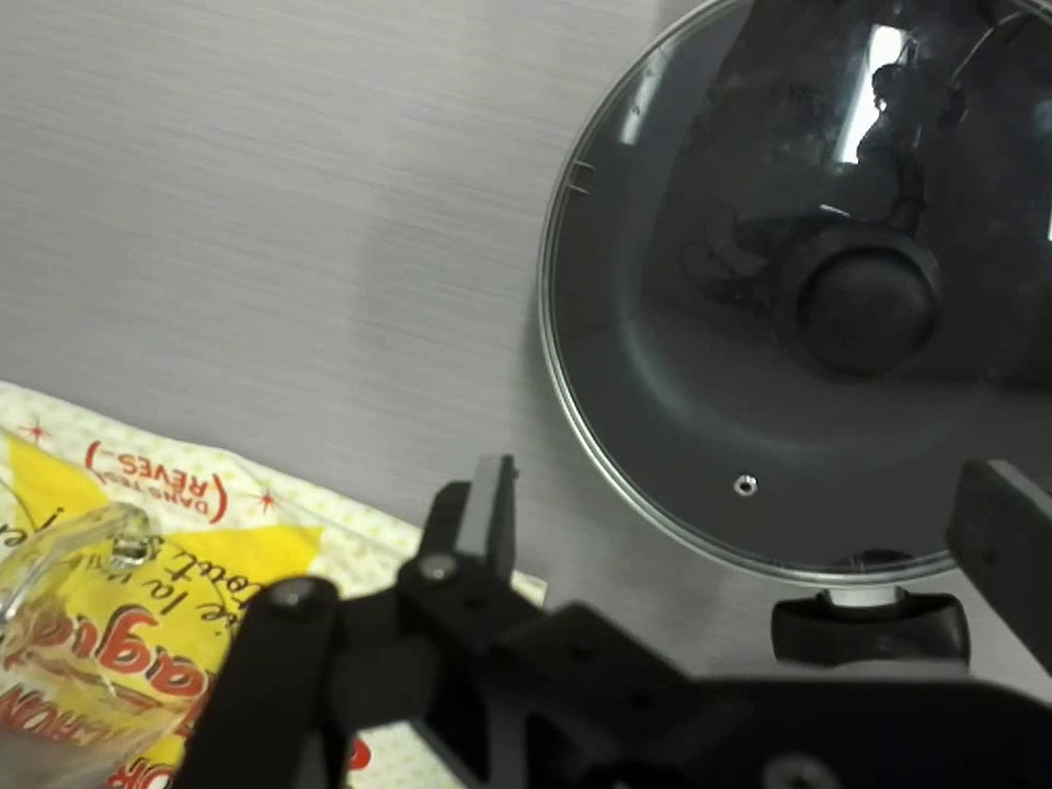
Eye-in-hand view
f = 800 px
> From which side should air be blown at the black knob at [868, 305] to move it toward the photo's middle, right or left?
right
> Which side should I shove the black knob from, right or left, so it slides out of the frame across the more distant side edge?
right
